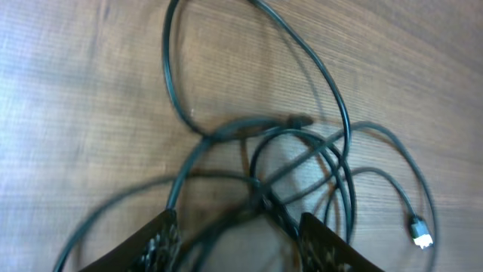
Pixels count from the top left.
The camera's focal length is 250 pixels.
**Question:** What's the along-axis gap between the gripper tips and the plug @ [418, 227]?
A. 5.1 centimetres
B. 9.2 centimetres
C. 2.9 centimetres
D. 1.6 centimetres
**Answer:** B.

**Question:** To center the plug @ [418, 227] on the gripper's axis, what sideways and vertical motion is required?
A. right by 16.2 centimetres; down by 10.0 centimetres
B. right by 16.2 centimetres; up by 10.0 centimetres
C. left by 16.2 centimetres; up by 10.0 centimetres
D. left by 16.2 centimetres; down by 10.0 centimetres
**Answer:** A.

